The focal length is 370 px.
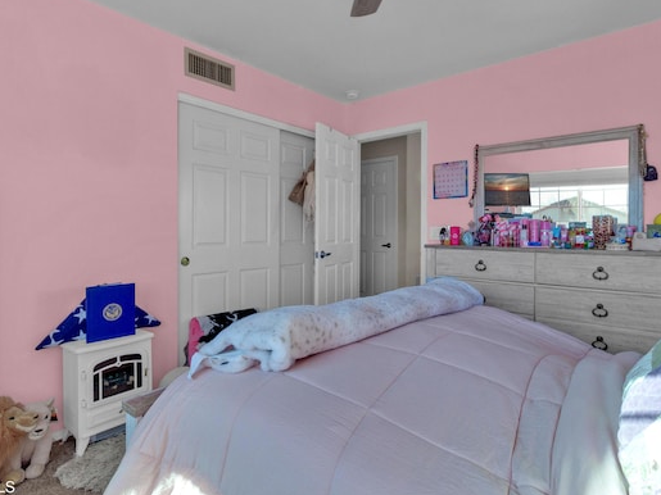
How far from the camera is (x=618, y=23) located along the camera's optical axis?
240 cm

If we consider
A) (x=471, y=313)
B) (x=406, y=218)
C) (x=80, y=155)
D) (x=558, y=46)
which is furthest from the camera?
(x=406, y=218)

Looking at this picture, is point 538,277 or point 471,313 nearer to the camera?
point 471,313

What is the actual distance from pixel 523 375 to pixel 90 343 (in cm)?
211

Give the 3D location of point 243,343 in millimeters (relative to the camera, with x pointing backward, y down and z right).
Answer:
(-1177, 299, -274)

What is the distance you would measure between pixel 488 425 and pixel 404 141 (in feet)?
14.0

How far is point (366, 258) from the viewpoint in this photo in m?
5.05

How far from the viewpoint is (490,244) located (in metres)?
2.91

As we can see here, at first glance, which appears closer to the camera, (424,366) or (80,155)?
(424,366)

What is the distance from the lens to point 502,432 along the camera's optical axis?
2.63 ft

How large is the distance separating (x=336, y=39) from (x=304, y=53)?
0.33 metres

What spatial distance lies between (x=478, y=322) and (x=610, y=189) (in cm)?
179

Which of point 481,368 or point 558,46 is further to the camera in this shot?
point 558,46

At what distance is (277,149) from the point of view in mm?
3405

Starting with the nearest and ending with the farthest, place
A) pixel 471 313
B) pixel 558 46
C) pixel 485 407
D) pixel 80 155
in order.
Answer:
pixel 485 407 < pixel 471 313 < pixel 80 155 < pixel 558 46

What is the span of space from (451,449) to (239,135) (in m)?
2.90

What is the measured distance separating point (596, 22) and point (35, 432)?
13.0 ft

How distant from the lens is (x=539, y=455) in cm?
74

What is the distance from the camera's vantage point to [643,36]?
2.41 meters

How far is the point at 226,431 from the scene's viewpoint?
952 millimetres

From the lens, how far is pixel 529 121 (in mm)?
2856

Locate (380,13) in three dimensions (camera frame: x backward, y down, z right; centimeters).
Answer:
(-231, -149, 32)

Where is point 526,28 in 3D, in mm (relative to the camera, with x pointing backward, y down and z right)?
(-2473, -1490, 1336)
